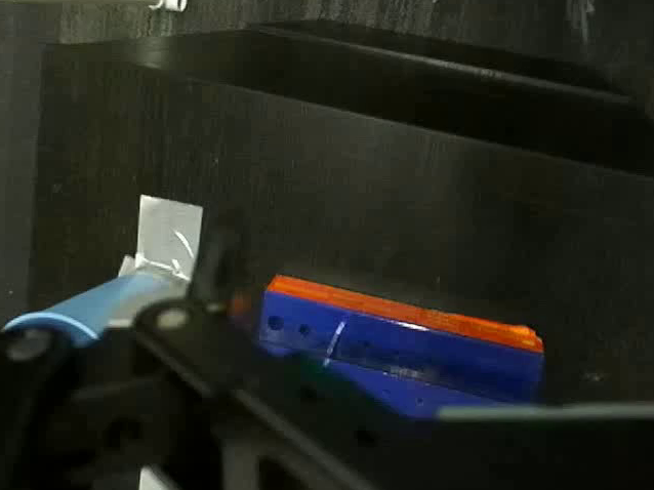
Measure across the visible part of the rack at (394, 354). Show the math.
True span ≈ 19.1 cm
Opposite edges: (258, 327), (539, 385)
Span in the image = √((539 - 258)² + (385 - 327)²) = 287 px
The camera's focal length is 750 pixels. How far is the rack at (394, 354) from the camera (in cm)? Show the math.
Depth = focal length · true span / span in the image = 750 · 19.1 / 287 = 49.9 cm
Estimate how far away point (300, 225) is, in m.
0.527
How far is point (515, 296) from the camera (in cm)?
50.8
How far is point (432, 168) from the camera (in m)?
0.498
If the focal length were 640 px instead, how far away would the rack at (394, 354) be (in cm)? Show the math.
Depth = focal length · true span / span in the image = 640 · 19.1 / 287 = 42.6 cm
